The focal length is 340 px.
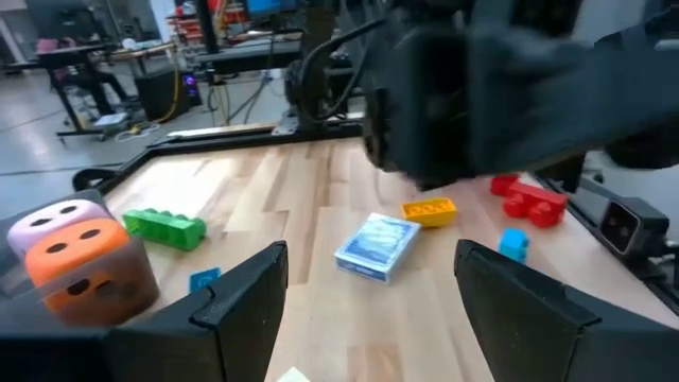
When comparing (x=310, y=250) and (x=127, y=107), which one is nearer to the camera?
(x=310, y=250)

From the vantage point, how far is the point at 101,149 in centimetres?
368.5

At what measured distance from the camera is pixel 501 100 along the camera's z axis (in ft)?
0.428

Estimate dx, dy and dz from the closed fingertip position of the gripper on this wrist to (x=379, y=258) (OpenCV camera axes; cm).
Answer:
(2.9, 4.9, 25.4)

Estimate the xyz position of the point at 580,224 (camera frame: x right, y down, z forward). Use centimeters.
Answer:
(28.1, 3.6, 40.2)

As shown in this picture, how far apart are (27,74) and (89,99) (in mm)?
2474

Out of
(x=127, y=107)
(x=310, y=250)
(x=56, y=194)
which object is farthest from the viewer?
(x=127, y=107)

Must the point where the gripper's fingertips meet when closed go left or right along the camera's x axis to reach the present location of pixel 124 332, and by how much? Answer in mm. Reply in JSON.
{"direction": "left", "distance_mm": 34}

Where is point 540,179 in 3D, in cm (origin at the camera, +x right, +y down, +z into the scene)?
(29.0, -2.1, 50.1)

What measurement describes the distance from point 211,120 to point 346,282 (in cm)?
413.4

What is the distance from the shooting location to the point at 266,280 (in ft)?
0.274

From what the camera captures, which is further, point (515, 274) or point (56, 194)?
point (56, 194)

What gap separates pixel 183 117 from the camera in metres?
4.347

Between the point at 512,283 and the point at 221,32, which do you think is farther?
the point at 221,32

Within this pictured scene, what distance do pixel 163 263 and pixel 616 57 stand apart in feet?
1.512

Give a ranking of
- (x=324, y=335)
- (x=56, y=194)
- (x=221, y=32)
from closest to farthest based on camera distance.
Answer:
1. (x=324, y=335)
2. (x=221, y=32)
3. (x=56, y=194)

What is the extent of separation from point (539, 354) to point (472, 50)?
0.356 ft

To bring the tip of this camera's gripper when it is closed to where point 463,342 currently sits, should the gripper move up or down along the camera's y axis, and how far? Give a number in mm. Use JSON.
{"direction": "down", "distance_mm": 105}

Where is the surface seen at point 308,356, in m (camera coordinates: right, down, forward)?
(-0.029, 0.137, 0.290)

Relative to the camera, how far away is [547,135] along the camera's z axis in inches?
4.86

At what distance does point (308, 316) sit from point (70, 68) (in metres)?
4.846

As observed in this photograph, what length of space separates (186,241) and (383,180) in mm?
299

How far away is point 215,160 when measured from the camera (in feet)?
2.321

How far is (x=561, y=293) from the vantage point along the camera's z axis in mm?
70

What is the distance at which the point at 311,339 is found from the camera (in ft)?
1.000

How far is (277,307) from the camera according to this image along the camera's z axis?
0.308ft

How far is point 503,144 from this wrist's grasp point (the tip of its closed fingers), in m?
0.069
